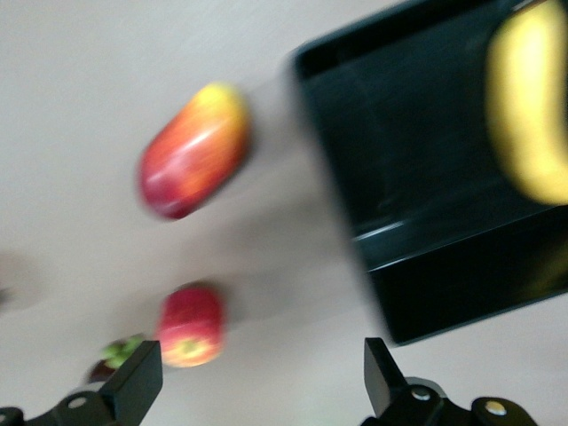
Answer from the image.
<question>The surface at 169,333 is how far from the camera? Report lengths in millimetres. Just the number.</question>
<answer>303</answer>
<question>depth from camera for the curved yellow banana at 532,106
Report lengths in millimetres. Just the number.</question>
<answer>270</answer>
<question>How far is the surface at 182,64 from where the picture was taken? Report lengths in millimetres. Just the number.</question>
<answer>280</answer>
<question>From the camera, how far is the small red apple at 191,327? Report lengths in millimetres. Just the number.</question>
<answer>303</answer>
